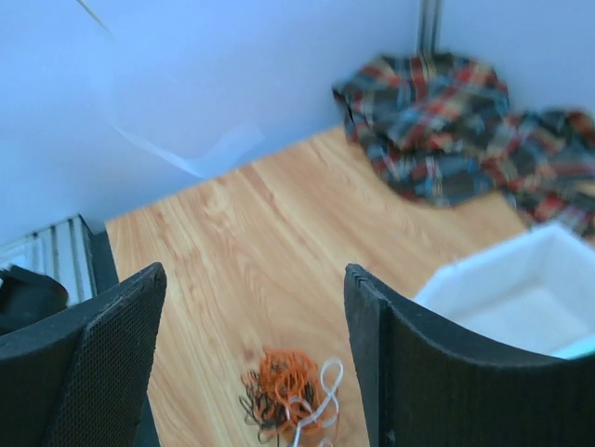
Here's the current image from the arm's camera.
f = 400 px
Looking through the camera, the surface at (256, 404) is about thirty-six centimetres away.
Measured from the camera, the surface at (122, 52) is fifty-six centimetres away.
Of the surface at (301, 358) and the surface at (103, 247), the shallower in depth is the surface at (301, 358).
